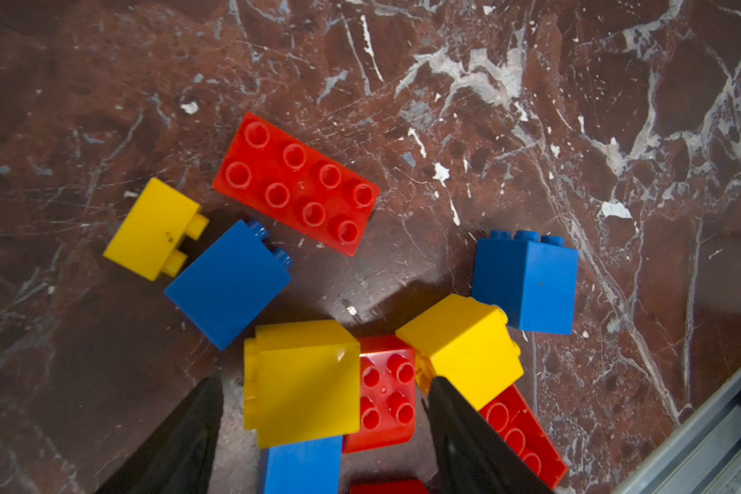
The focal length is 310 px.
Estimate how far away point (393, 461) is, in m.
0.16
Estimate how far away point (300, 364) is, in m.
0.11
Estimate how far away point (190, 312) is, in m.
0.12
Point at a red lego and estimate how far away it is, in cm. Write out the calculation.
Position in the image: (273, 174)
Opposite edges: (229, 149), (367, 219)
Apparent size = √((367 − 229)² + (219 − 149)²) = 155 px
Actual size ≈ 6.3 cm
Depth = focal length × actual size ÷ apparent size = 310 × 6.3 ÷ 155 = 12.6 cm
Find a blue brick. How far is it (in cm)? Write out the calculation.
Position in the image: (236, 276)
Opposite edges: (204, 251), (262, 309)
Apparent size = √((262 − 204)² + (309 − 251)²) = 82 px
Actual size ≈ 3.1 cm
Depth = focal length × actual size ÷ apparent size = 310 × 3.1 ÷ 82 = 11.7 cm
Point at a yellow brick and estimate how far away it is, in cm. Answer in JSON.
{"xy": [461, 341], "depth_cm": 13.0}
